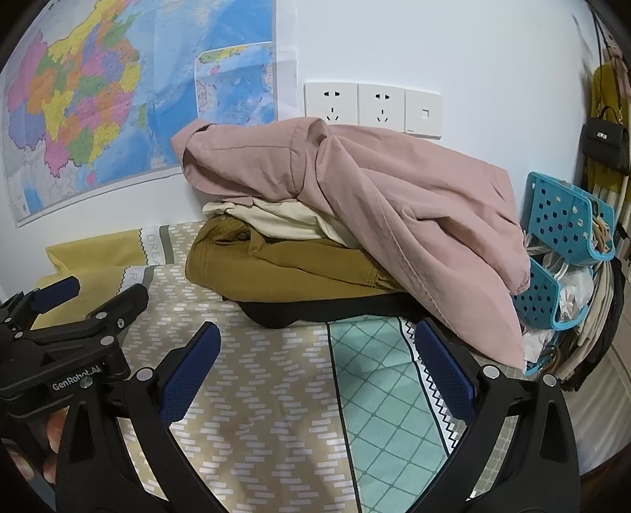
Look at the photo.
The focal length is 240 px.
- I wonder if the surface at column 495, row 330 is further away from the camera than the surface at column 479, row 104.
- No.
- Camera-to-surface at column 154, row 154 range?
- 32.4 cm.
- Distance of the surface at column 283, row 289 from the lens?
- 23.7 cm.
